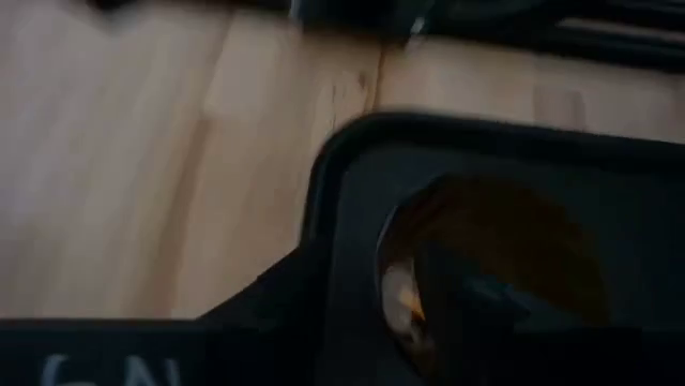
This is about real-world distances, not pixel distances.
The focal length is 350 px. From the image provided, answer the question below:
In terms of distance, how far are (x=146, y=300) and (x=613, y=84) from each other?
42.7 centimetres

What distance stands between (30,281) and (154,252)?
3.03 inches

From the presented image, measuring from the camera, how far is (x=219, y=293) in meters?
0.23

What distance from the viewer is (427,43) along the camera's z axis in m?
0.33

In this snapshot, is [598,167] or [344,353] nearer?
[344,353]

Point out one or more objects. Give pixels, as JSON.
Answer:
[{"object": "cup", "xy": [482, 247]}]

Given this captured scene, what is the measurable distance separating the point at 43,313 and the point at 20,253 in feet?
0.15

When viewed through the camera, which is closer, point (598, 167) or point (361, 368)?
point (361, 368)

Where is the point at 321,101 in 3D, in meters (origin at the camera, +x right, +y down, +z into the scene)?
(-0.020, -0.081, 0.295)

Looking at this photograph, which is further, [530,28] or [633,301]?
[530,28]

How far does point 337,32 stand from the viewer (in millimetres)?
324

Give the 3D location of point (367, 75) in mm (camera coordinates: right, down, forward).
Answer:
(20, -107, 307)

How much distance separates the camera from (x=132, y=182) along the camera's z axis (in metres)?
0.26

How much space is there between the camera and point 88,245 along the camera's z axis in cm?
23.6

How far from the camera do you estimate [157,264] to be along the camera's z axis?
23.5cm

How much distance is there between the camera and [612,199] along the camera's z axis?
0.857ft

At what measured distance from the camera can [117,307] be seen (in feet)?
0.73

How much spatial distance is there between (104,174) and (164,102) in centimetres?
7.4
